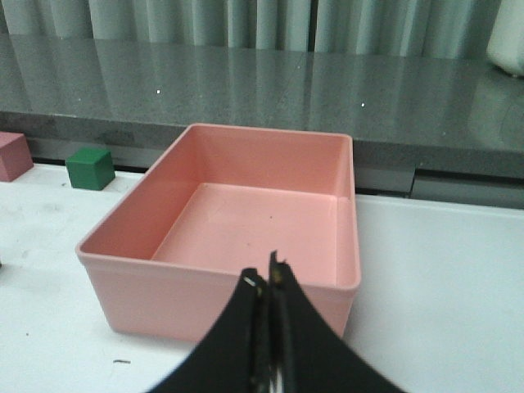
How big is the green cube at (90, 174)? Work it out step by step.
Actual span ≈ 6.8 cm
Opposite edges: (85, 148), (94, 189)
Span in pixels = √((94 − 85)² + (189 − 148)²) = 42 px
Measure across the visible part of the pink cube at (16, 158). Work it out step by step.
Actual span ≈ 6.9 cm
Opposite edges: (16, 133), (16, 177)
Span in pixels = 177 − 133 = 44 px
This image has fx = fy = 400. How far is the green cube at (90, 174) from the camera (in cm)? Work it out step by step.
Depth = focal length × actual span / span in pixels = 400 × 6.8 / 42 = 64.8 cm
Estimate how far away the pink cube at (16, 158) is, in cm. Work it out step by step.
Depth = focal length × actual span / span in pixels = 400 × 6.9 / 44 = 62.7 cm
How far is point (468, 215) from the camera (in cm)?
58.2
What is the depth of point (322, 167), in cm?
59.4
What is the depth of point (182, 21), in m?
1.202
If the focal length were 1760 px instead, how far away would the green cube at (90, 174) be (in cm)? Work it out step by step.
Depth = focal length × actual span / span in pixels = 1760 × 6.8 / 42 = 285.0 cm
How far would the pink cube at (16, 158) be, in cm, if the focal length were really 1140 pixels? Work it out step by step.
Depth = focal length × actual span / span in pixels = 1140 × 6.9 / 44 = 178.8 cm
